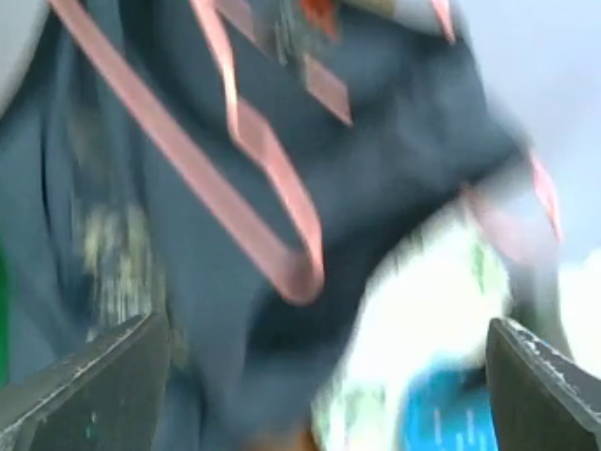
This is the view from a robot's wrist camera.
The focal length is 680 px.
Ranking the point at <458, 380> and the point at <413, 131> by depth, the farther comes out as the point at <458, 380>.
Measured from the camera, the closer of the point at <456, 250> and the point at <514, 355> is the point at <514, 355>.
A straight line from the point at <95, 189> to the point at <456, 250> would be 48.2 cm long.
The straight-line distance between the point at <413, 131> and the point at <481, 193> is 4.6 cm.
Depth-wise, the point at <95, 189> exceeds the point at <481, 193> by 15.8 cm.
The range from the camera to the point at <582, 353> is 24.4 cm.
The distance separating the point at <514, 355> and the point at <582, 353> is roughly 14.1 cm.
